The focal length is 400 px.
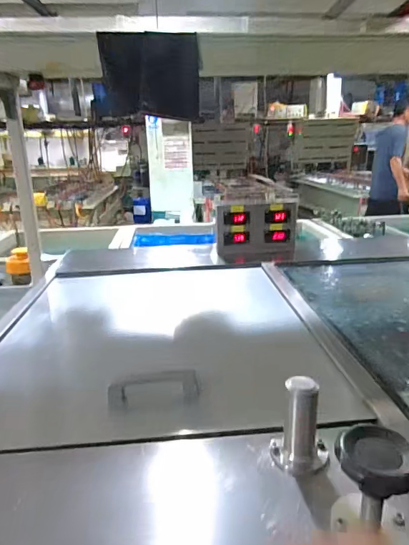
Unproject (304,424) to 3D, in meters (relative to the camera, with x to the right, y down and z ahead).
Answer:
(0.121, 0.184, 0.479)

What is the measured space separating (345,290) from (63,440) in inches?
31.74

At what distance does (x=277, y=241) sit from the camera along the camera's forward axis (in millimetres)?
1491

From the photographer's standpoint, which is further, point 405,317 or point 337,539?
point 405,317

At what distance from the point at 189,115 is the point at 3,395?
3.050 feet

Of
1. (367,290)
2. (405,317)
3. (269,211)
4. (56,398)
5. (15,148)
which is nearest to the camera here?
(56,398)

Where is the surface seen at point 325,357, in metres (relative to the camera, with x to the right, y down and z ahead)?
(0.224, 0.157, 0.732)

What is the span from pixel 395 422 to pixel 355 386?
0.293 ft

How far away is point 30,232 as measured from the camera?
1.332m

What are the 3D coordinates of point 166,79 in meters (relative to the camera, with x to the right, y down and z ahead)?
(-0.111, -0.574, 1.176)

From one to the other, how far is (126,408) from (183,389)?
0.093m

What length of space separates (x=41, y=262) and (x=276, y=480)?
44.73 inches

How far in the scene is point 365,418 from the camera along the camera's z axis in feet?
1.909

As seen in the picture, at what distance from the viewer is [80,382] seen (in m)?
0.751

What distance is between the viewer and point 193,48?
113.2cm

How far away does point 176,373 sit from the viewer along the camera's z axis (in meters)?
0.647

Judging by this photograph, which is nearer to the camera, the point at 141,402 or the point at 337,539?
the point at 337,539

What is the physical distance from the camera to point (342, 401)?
0.616m

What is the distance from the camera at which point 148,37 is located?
3.692ft

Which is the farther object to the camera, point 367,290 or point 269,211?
point 269,211

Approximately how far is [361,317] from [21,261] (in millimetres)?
1319

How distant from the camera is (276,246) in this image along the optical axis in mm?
1497

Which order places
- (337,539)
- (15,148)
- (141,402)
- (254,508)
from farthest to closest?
(15,148) > (141,402) > (254,508) > (337,539)
